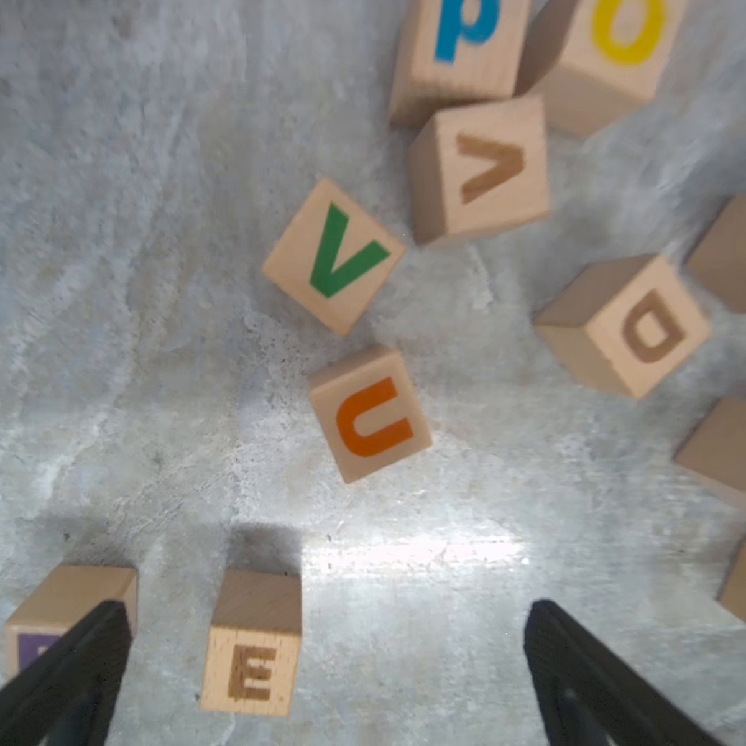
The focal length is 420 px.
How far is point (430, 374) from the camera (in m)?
0.15
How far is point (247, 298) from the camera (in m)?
0.14
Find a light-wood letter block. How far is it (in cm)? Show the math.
Position in the image: (365, 402)
Opposite edges: (322, 431), (414, 392)
Size in the image = √((414 - 322)² + (431 - 392)²) = 100 px
Actual size ≈ 2.9 cm
Distance = focal length × actual size / size in the image = 420 × 2.9 / 100 = 12.2 cm
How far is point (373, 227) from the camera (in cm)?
11.4
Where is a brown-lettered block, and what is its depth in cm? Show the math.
Position in the image: (253, 654)
Opposite edges: (208, 637), (300, 650)
Size in the image = √((300 - 208)² + (650 - 637)²) = 93 px
Actual size ≈ 3.0 cm
Distance = focal length × actual size / size in the image = 420 × 3.0 / 93 = 13.5 cm
